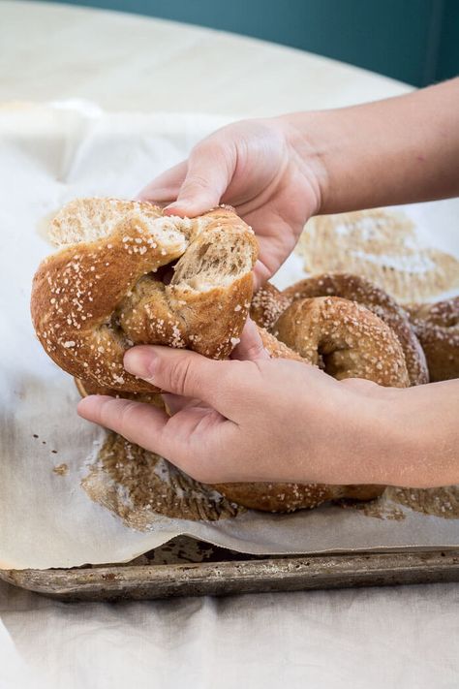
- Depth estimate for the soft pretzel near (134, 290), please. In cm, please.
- 80.2cm.
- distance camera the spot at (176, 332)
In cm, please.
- Depth: 79.5cm.
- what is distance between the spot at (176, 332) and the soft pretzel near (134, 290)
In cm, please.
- They're about 3.5cm apart.
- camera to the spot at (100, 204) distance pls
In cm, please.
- Depth: 81.5cm.
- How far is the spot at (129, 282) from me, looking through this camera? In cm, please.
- About 79.0cm.
